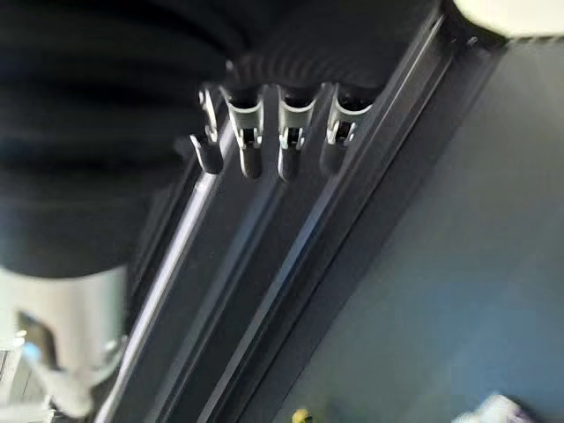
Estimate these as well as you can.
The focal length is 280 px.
Operator: Measure how far the point at x=103, y=177 and the point at x=107, y=300 are from each other. (Unit: millimetres)
Robot: 85 mm
Operator: How far off is the point at x=103, y=177 from whoever took this picture (millimetres)?
Robot: 64 mm
Operator: At what distance from the camera does the point at x=25, y=260 appear (millimetres)?
Robot: 80 mm
